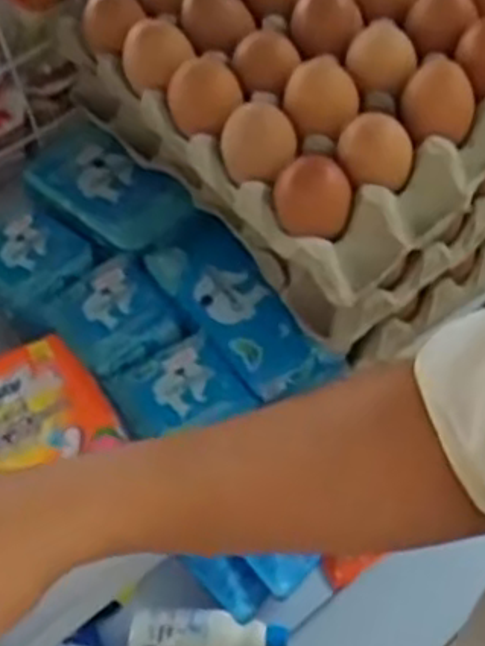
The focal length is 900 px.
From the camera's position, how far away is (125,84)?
577mm

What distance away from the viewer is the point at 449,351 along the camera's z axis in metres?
0.37

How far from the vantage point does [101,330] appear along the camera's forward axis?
57.5 cm

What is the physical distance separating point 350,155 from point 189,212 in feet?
0.49

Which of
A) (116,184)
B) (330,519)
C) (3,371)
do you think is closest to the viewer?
(330,519)

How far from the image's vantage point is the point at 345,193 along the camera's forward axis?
19.48 inches

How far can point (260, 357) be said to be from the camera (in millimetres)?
549

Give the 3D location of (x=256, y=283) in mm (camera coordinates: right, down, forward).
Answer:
(9, -25, 575)

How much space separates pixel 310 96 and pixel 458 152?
0.09 m

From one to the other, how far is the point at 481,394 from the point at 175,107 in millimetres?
280

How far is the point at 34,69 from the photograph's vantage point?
26.63 inches

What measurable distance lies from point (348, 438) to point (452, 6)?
297 mm

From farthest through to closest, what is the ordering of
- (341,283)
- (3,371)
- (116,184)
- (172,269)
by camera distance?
(116,184), (172,269), (3,371), (341,283)

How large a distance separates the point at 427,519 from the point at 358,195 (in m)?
0.18

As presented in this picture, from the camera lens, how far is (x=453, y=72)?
50.9 centimetres

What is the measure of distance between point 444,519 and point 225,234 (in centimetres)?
25.5

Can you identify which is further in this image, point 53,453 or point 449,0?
point 449,0

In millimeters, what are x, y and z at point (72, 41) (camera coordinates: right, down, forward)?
(-111, -184, 606)

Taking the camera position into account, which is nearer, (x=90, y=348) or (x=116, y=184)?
(x=90, y=348)

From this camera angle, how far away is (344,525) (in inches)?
16.15

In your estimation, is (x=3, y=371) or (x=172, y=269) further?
(x=172, y=269)

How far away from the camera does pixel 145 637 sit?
2.817ft

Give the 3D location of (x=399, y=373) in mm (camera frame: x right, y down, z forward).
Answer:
(74, 24, 421)
